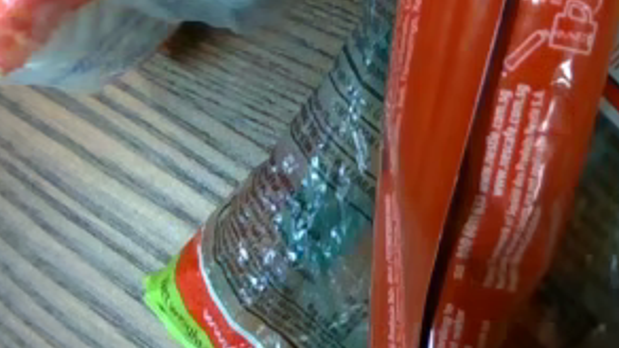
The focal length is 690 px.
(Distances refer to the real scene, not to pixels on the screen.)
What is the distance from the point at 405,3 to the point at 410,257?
0.03 meters

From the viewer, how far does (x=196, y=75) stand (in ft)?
0.46

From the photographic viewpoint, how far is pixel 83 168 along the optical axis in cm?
15.8

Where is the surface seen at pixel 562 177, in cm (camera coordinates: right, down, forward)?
(2.8, 0.0, 7.3)

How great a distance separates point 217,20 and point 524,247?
0.06 m

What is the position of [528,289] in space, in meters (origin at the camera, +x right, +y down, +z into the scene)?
(0.025, 0.013, 0.077)

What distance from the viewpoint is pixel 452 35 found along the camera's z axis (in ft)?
0.25

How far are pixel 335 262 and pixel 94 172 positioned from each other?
75mm

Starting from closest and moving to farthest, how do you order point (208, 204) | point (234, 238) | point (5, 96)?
point (234, 238) < point (208, 204) < point (5, 96)

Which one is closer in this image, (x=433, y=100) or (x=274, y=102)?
(x=433, y=100)

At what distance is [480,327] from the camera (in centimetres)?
7.7

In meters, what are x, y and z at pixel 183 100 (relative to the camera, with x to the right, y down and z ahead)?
(-0.024, -0.014, 0.141)

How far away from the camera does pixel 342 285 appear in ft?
0.33

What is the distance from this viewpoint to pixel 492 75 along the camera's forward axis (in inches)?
2.90

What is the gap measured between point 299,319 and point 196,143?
0.164 feet

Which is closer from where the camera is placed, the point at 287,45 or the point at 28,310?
the point at 287,45

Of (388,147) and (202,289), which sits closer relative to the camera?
(388,147)

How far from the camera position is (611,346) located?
0.08m

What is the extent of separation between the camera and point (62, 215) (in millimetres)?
163

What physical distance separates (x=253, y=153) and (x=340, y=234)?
4.0 cm

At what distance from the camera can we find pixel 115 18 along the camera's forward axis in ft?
0.36

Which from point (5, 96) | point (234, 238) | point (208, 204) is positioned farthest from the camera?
point (5, 96)
